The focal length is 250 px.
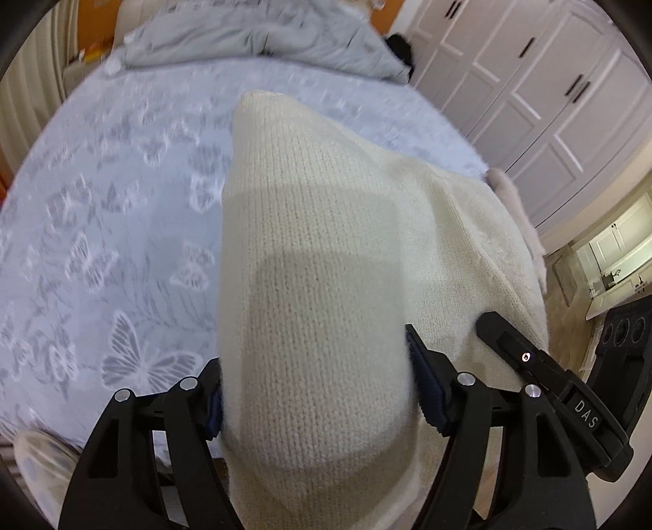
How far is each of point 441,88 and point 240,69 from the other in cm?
169.7

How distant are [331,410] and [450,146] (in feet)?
3.31

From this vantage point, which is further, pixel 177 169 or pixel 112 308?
pixel 177 169

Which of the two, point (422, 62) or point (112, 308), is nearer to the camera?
point (112, 308)

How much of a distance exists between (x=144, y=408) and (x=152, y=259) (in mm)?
321

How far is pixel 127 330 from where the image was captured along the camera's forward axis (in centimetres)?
25.4

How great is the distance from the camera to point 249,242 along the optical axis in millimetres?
90

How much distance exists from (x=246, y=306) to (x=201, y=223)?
33.5 centimetres

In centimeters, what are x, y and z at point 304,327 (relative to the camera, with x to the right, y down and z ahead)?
(-0.6, 1.9, 7.7)

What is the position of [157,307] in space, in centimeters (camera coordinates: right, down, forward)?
(-22.9, 5.7, 28.4)

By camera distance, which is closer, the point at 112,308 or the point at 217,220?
the point at 112,308

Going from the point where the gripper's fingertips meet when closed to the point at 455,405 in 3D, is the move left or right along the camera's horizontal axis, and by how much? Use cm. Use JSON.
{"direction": "right", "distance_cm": 4.3}

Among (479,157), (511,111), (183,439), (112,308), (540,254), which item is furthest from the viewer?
(511,111)

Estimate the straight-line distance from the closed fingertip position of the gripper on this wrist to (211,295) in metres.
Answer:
0.24

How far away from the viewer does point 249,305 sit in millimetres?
81

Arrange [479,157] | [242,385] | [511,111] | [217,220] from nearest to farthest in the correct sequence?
[242,385]
[217,220]
[479,157]
[511,111]

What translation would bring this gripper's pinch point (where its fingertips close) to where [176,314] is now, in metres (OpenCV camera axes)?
(-0.199, 0.031, 0.159)

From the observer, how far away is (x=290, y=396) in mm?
68

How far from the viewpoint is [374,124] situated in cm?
67.7

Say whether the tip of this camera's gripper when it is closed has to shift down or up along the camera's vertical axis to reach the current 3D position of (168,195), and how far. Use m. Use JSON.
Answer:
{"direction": "up", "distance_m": 0.156}

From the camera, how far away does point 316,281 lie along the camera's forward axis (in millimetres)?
83

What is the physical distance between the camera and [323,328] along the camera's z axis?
3.06 inches

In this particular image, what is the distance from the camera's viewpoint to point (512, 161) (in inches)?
47.26

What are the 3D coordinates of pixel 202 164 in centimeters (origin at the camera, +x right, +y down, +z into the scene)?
(-23.7, -19.5, 41.7)

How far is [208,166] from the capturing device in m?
0.42

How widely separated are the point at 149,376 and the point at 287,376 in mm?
294

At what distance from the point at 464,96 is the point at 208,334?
6.904ft
